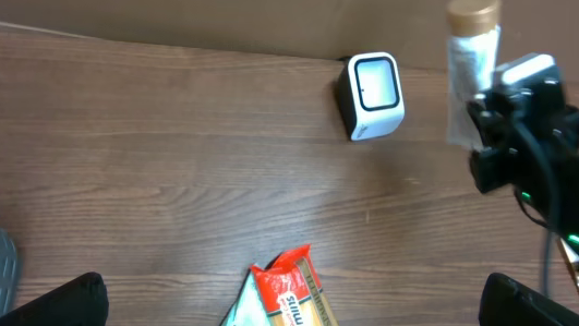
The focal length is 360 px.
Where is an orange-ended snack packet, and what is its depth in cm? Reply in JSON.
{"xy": [298, 308], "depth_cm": 47.6}
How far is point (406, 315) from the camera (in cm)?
52.7
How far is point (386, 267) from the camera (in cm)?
54.8
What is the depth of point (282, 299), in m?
0.472
